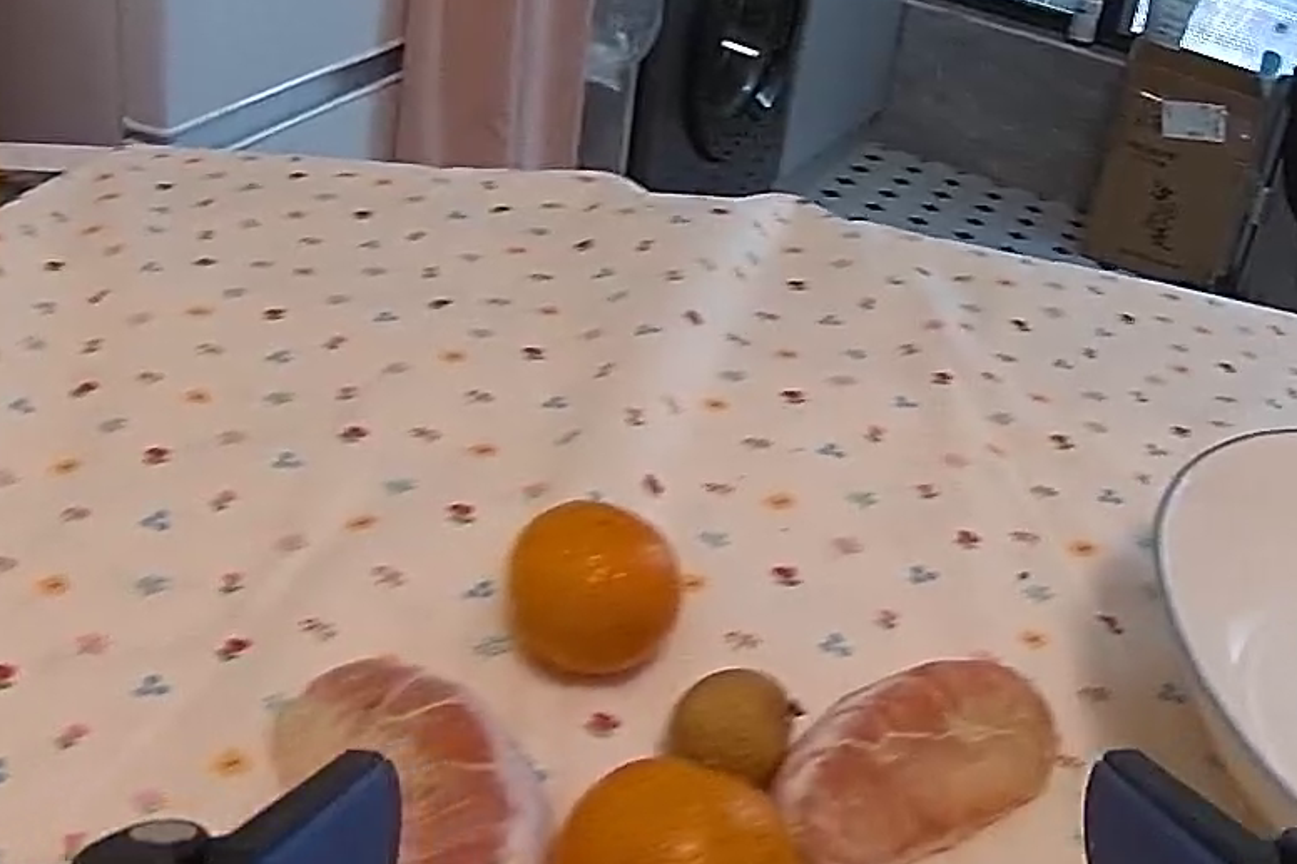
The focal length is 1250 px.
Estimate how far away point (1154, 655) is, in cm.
31.3
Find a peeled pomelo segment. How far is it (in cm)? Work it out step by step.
Pixel: (916, 766)
Opposite edges: (880, 680), (954, 844)
Size in the image = √((954 - 880)² + (844 - 680)²) = 180 px
Actual size ≈ 3.8 cm
Depth = focal length · actual size / size in the image = 1250 · 3.8 / 180 = 26.4 cm
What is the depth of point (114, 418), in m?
0.320
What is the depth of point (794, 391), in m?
0.392
